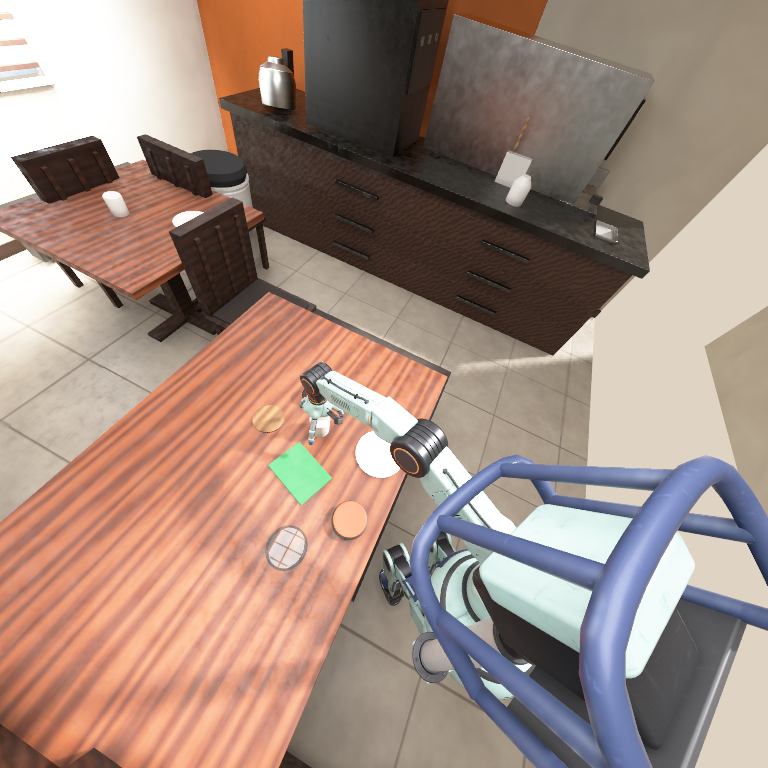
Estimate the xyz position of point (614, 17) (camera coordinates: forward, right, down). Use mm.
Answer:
(1817, 1360, -2162)

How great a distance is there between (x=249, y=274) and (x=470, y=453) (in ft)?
5.791

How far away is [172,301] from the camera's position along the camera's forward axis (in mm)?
2092

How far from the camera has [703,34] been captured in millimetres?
1735

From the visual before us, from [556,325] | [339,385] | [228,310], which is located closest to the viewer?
[339,385]

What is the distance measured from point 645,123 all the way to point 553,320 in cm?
135.6

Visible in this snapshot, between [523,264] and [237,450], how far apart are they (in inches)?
87.14

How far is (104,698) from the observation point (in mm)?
697

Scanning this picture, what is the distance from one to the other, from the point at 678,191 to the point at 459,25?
73.81 inches

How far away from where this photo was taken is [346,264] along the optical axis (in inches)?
114.35

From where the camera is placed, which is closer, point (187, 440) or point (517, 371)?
point (187, 440)

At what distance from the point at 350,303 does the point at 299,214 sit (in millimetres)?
953

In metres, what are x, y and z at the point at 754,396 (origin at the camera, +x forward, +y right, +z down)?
(2.460, 2.959, 0.100)

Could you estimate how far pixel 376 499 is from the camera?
1041 mm

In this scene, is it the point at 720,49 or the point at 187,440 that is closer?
the point at 187,440

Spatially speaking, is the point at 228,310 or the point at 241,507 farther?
the point at 228,310

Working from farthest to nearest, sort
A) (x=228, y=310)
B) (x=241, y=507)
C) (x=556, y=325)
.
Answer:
(x=556, y=325) > (x=228, y=310) > (x=241, y=507)

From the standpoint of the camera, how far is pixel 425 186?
83.37 inches

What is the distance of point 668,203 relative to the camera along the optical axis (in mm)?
2289

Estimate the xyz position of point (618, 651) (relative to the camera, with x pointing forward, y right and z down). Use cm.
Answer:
(13.6, 10.4, 11.8)

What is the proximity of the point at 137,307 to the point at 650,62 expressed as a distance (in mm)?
3697

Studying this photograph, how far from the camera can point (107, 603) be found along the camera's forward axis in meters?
0.785

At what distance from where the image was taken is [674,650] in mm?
224
